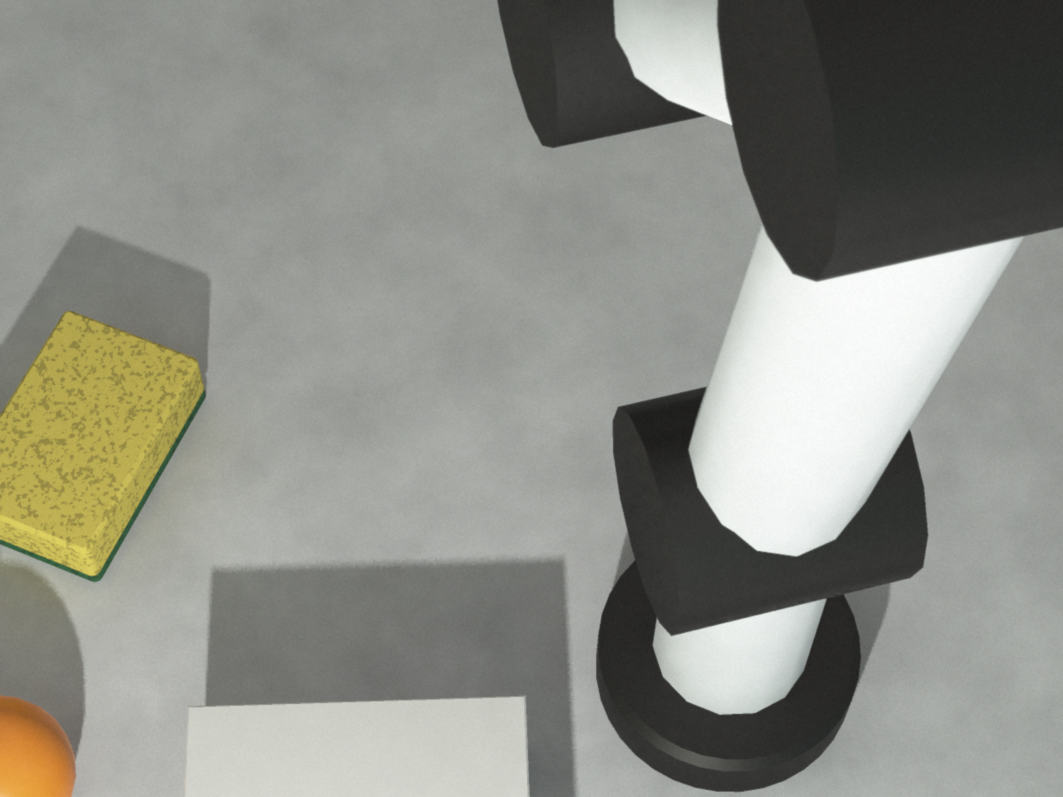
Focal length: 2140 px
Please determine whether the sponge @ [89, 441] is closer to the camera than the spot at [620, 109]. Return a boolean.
false
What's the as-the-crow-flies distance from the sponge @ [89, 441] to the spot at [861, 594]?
0.368 metres
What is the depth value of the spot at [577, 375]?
1.058 metres
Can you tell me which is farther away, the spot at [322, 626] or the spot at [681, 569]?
the spot at [322, 626]
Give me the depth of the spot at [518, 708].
0.915 metres
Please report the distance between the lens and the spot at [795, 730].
0.931 metres
